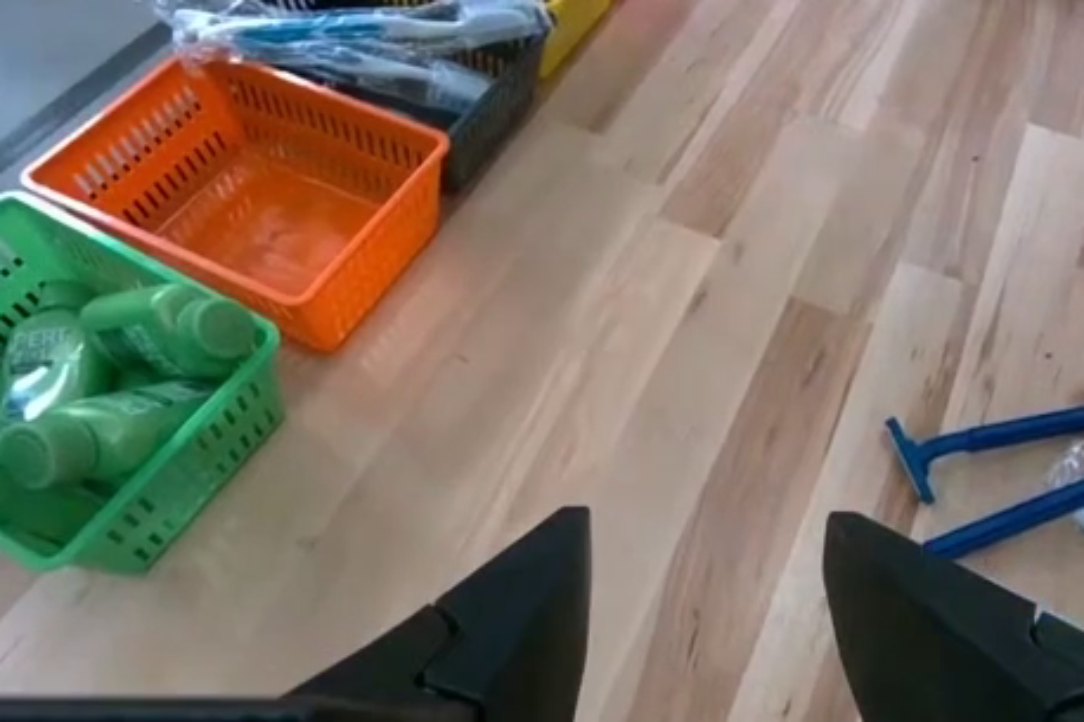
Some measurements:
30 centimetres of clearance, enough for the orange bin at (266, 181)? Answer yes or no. yes
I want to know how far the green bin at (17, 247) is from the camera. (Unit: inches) approximately 13.0 inches
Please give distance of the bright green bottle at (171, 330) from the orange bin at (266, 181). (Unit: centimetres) approximately 16.1 centimetres
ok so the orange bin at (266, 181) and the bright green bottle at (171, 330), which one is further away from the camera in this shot the orange bin
